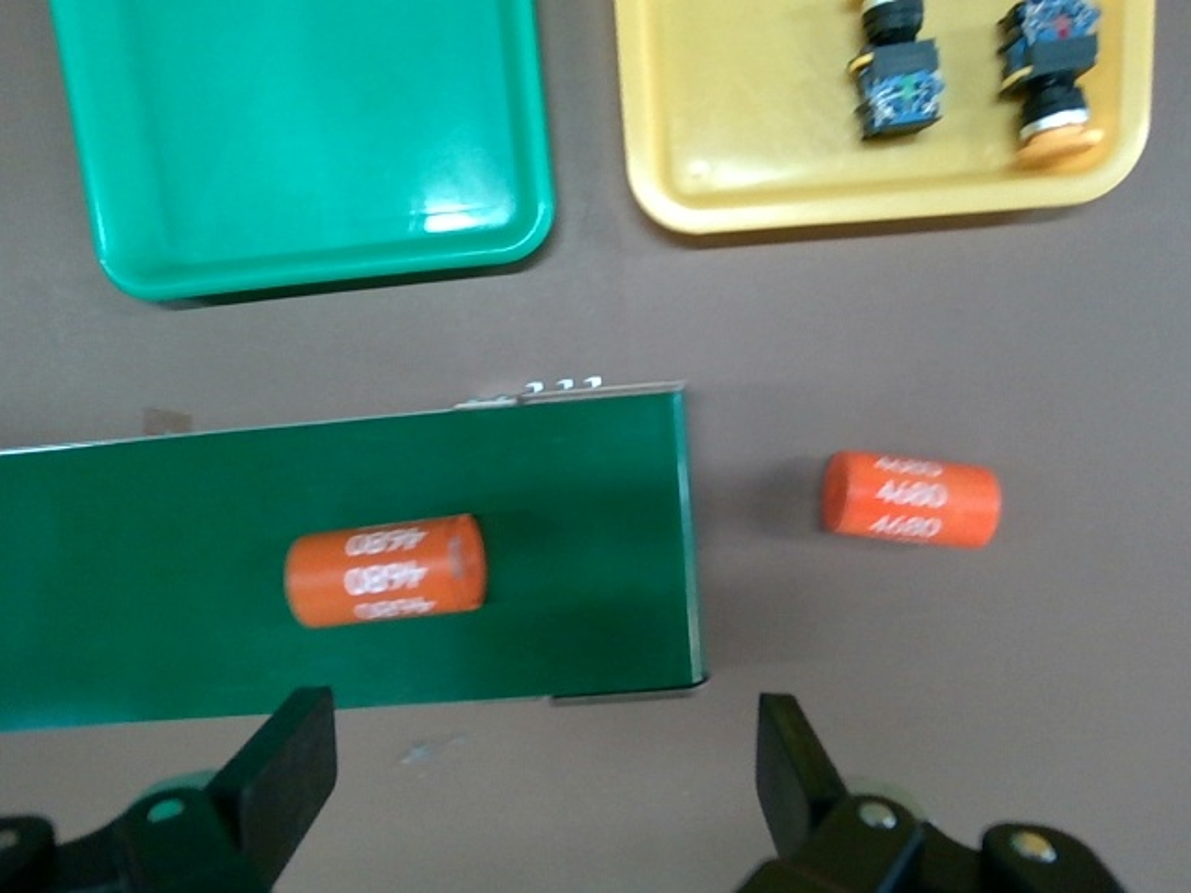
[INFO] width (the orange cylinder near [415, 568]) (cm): 4
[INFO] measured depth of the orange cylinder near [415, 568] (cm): 34
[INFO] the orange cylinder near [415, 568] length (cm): 9
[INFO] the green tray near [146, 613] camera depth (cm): 37
